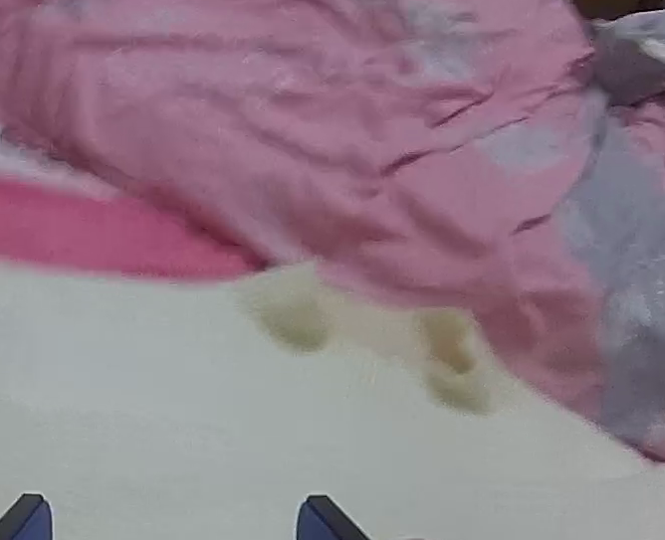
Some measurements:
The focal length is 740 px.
**From where this photo was taken, how far away is pixel (109,170)?**
469 millimetres

**How long would a straight line from pixel (291,409) to pixel (655,91) be?**
632 millimetres

**Tell me the distance from the viewpoint to pixel (267,473).**
225 millimetres

**How far is pixel (267,473) located from pixel (174,69)?**
370 millimetres

**Where along the depth axis is pixel (655,91), counting from the camera?**
740 millimetres

**For this photo, is pixel (174,69) or pixel (115,536) closer to the camera?**
Pixel (115,536)

**If I'm looking through this camera, how far away is pixel (291,409)?**
295 millimetres

**Quick one: depth of pixel (215,170)?**
466 millimetres

